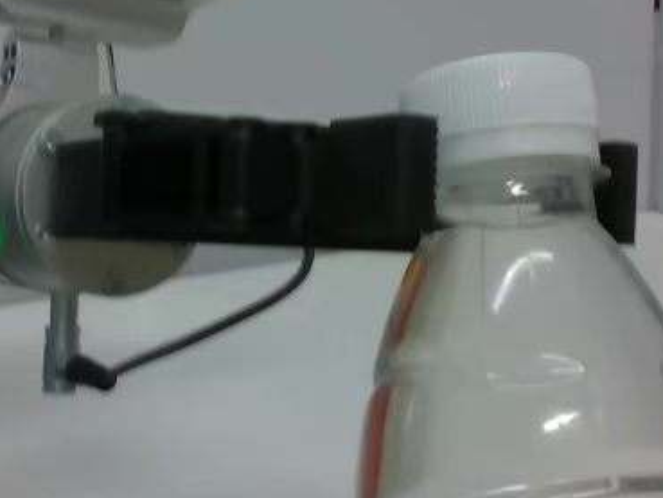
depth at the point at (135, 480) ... 54.4 centimeters.
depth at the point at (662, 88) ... 84.4 centimeters.
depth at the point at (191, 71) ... 76.4 centimeters.
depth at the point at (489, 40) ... 80.7 centimeters.
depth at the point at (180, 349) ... 68.1 centimeters.
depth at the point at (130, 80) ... 75.7 centimeters.
